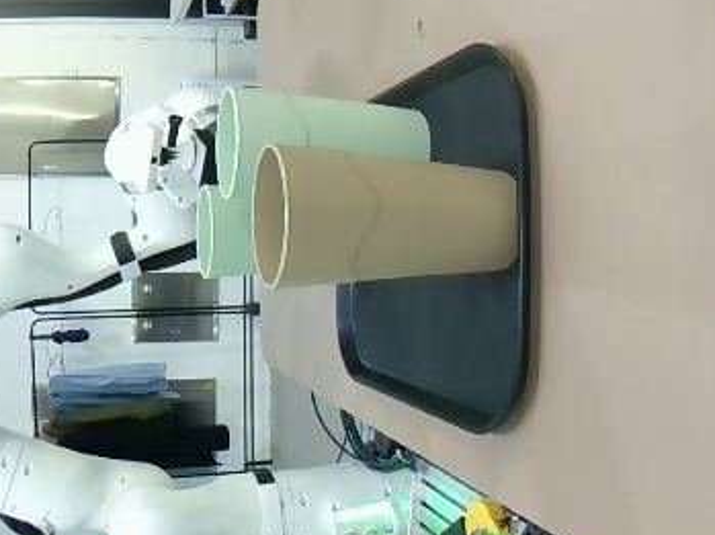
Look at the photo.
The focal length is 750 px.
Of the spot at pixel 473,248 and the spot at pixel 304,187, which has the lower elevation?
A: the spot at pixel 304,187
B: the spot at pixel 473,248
B
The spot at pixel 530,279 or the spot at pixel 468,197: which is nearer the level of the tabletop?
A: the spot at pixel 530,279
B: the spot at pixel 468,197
A
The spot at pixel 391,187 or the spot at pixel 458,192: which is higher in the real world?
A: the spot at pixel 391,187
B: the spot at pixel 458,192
A
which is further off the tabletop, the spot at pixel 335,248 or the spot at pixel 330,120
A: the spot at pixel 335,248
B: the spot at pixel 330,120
A
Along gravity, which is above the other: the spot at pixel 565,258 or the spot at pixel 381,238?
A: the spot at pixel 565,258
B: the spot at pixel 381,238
B
